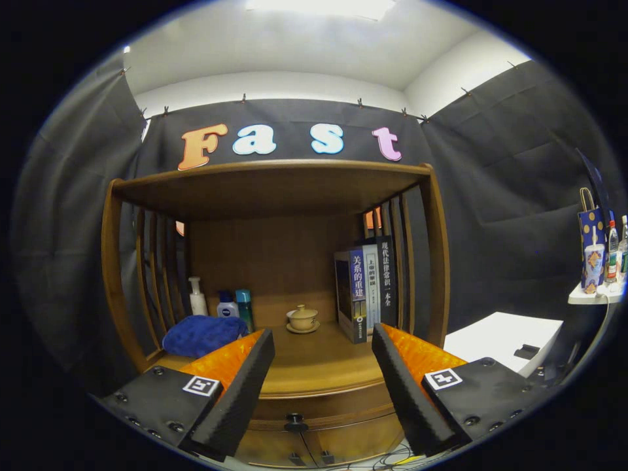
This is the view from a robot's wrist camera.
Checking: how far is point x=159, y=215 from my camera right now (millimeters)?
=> 460mm
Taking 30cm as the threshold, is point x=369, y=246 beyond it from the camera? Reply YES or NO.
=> YES
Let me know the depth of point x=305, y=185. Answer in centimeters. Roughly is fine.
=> 40cm
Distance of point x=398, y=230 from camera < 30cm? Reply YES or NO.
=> NO
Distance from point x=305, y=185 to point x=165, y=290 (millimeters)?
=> 456mm
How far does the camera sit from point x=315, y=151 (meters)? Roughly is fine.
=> 1.28m
